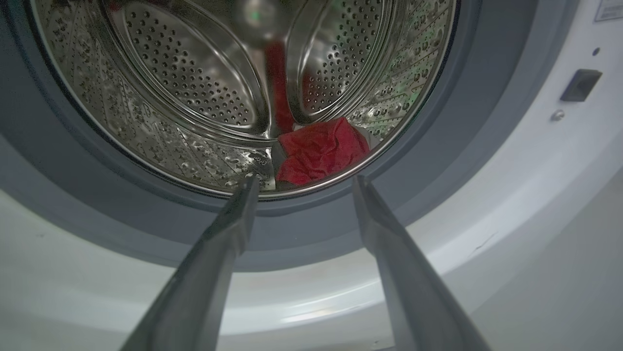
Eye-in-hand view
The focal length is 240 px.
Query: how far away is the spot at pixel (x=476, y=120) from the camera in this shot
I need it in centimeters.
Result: 16.7
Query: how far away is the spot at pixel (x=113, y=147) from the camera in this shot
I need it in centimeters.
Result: 21.0
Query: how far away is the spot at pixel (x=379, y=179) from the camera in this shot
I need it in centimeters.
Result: 23.6
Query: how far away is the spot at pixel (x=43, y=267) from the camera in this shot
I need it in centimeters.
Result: 17.1
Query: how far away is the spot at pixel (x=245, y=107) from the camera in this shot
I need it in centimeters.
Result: 52.9
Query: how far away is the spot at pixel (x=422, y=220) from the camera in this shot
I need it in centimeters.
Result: 21.6
